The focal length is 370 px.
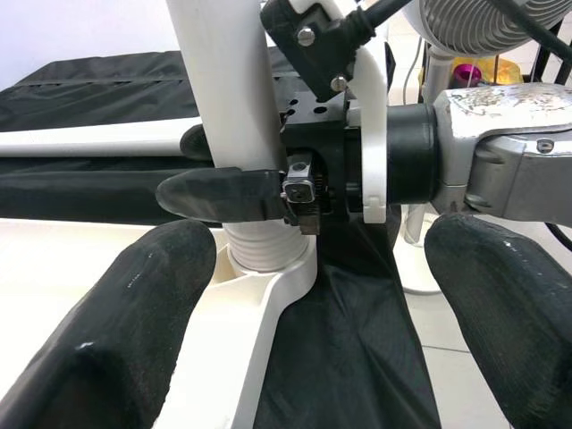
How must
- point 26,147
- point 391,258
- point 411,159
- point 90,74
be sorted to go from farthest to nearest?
point 90,74 → point 26,147 → point 391,258 → point 411,159

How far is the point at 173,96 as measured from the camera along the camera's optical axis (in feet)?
1.70

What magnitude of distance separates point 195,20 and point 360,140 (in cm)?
8.1

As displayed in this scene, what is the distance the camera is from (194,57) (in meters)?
0.15

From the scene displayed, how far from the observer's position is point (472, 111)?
0.457 ft

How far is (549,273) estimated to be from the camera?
0.06m

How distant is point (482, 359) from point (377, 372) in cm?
15.4

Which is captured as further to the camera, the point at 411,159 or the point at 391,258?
the point at 391,258

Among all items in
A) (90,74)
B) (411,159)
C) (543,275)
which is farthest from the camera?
(90,74)

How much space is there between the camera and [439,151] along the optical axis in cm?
15.0

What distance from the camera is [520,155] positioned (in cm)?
12.8

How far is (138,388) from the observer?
61mm

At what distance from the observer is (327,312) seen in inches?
9.74

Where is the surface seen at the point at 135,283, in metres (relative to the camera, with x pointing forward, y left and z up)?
(0.065, 0.028, -0.013)

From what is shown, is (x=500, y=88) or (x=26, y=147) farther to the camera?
(x=26, y=147)

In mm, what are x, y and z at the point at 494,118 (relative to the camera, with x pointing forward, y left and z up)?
(134, -77, 36)

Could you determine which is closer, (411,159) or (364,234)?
(411,159)

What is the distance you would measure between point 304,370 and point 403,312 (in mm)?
78

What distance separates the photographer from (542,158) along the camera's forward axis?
126 mm

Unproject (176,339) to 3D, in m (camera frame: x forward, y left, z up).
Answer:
(0.077, 0.024, -0.027)

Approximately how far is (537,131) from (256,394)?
0.18 m

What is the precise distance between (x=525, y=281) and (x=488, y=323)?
0.01 metres

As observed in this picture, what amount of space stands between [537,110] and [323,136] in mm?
80
